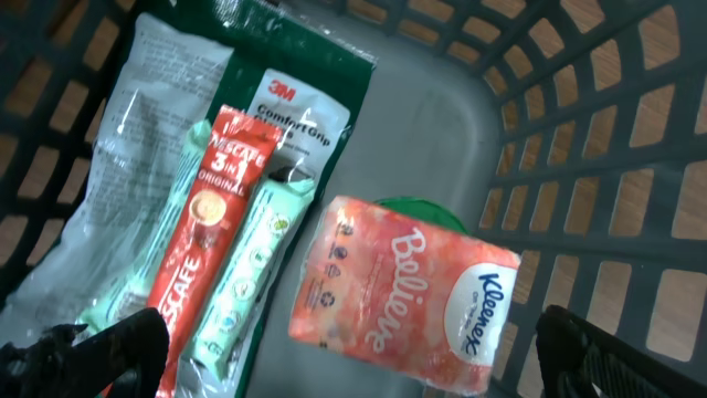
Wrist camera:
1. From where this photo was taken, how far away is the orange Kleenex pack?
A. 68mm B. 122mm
B
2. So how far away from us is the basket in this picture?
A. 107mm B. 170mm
B
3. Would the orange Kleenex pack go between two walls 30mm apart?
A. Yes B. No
B
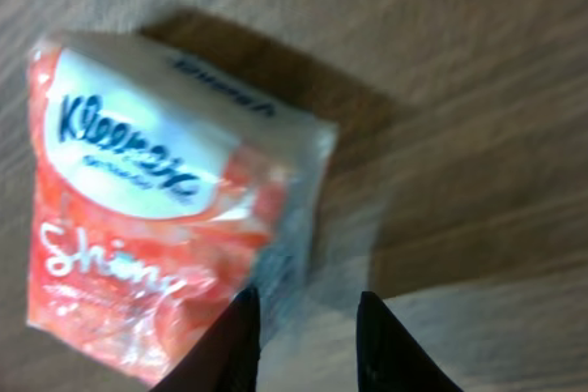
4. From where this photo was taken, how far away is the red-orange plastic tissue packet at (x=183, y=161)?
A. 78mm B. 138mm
A
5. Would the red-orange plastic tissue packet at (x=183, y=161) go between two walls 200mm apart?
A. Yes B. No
A
